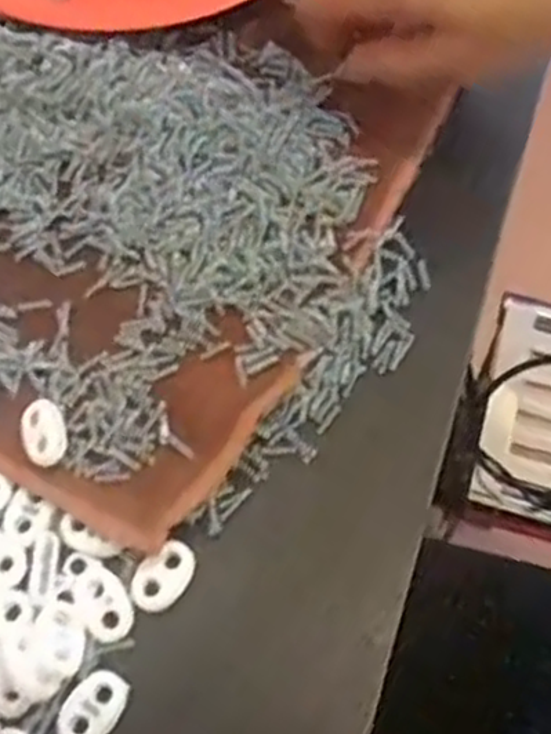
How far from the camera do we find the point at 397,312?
0.335 m

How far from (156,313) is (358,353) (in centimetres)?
7.3

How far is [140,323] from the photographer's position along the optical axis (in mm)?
333

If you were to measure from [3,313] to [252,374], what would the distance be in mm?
93

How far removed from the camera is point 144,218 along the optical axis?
1.146 feet

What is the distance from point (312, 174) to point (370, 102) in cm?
4.2

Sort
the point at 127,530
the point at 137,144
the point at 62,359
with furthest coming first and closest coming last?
the point at 137,144, the point at 62,359, the point at 127,530

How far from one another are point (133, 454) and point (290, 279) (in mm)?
84

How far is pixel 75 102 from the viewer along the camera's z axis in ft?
1.192

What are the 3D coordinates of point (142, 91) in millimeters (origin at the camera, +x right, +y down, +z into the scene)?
(-52, -109, 363)

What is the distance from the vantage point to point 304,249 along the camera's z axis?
34.3 cm

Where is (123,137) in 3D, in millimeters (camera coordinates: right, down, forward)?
(-59, -90, 360)

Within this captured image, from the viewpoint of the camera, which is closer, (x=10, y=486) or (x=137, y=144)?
(x=10, y=486)

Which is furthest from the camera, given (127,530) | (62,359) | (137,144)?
(137,144)

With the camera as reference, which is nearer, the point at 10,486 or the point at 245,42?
the point at 10,486

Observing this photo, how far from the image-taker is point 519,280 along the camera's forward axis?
1.056 m

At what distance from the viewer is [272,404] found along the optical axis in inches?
12.59

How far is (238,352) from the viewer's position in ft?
1.076

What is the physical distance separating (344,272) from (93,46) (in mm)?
139

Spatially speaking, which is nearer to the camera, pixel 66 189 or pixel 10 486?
pixel 10 486

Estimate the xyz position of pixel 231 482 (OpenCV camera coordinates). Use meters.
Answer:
(-0.014, 0.037, 0.310)

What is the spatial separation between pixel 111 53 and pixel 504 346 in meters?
0.548

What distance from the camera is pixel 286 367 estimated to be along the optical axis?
1.065 ft
